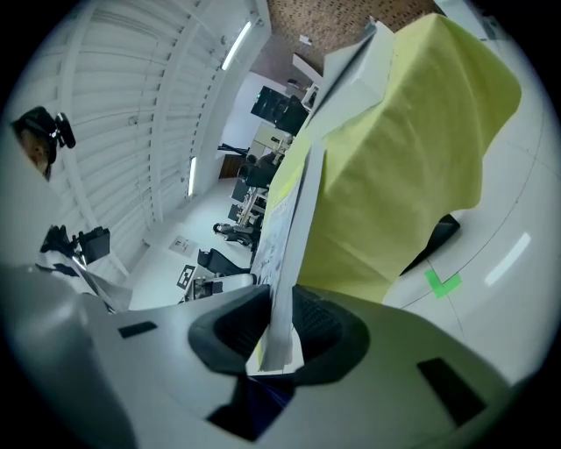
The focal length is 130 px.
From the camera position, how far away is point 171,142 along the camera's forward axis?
6.991 feet

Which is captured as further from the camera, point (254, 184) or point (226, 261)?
point (254, 184)

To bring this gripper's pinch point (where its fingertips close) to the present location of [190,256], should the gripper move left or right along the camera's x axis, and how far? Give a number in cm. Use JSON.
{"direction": "left", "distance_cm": 212.6}

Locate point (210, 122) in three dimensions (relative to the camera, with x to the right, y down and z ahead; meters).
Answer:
(-1.965, -2.816, 2.945)

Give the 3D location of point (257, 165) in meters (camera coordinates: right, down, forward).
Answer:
(-0.378, -0.917, 2.004)

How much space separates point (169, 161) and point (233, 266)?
9.723ft

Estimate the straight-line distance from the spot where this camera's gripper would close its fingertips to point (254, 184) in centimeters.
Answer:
224.1

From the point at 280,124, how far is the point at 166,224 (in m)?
3.612

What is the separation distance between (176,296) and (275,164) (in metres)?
3.227

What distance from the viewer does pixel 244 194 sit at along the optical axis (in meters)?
3.487

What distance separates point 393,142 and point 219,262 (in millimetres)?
1748

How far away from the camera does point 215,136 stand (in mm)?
3427

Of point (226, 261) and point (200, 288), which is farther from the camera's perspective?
point (226, 261)

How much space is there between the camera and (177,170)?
288.6cm

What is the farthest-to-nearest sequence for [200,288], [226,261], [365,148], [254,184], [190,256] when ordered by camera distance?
[190,256] > [254,184] > [226,261] > [200,288] > [365,148]

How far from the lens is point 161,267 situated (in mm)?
2218

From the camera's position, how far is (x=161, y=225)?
2.803m

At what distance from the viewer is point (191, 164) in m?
2.746

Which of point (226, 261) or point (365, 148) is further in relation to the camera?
point (226, 261)

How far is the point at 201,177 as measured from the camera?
13.548 feet

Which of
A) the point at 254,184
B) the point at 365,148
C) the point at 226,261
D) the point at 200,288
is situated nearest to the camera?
the point at 365,148

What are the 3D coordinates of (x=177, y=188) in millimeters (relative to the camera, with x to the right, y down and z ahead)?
(-3038, -994, 3269)

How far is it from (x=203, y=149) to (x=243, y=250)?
3.323 meters

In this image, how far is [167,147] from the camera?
2104mm

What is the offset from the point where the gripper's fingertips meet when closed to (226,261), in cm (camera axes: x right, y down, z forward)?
(-63.5, 40.8, 136.6)

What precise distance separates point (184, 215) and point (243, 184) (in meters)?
2.056

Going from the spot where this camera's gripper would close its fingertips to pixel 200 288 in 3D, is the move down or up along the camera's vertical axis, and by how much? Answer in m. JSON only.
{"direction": "down", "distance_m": 0.075}
